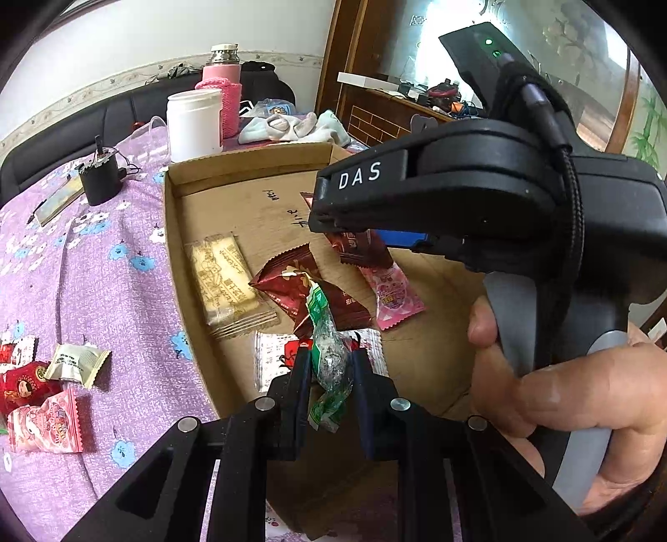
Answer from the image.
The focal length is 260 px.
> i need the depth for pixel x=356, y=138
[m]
1.120 m
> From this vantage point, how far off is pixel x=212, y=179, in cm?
24.0 cm
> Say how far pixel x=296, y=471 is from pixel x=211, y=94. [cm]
40.9 cm
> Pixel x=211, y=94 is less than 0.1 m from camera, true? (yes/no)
no
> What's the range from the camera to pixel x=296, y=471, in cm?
10.7 cm
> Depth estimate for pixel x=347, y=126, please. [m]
1.167 m
